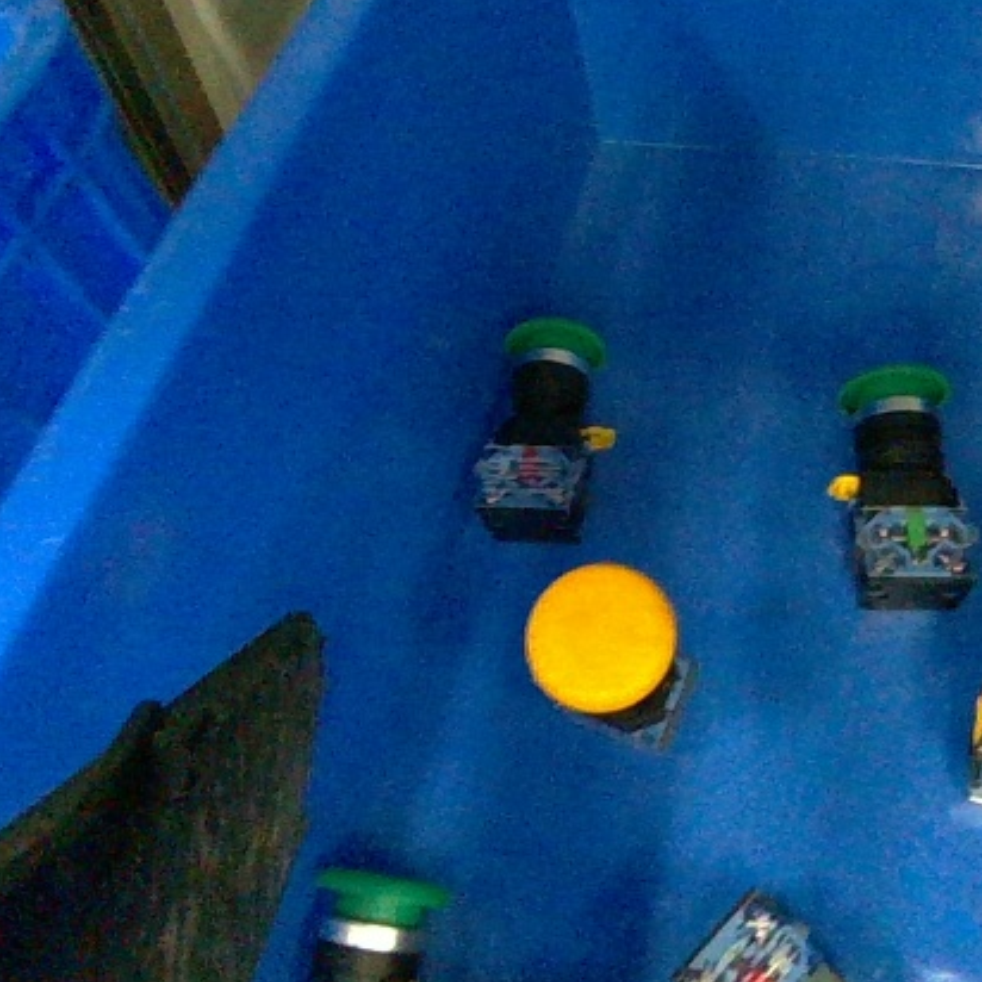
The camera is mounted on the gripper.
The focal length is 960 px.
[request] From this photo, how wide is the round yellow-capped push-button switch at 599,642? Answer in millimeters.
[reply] Looks like 39 mm.
